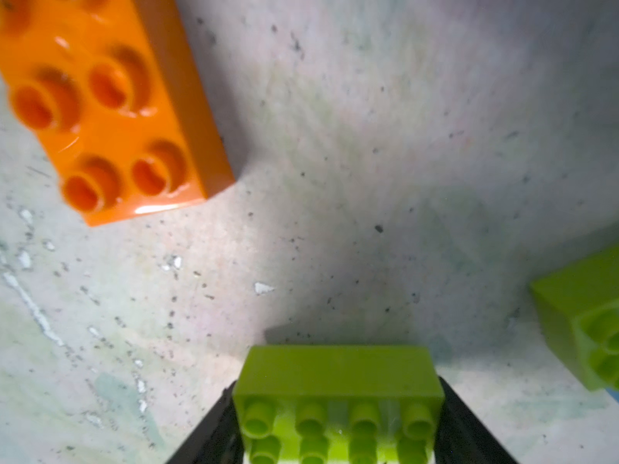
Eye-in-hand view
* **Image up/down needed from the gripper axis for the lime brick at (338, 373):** up
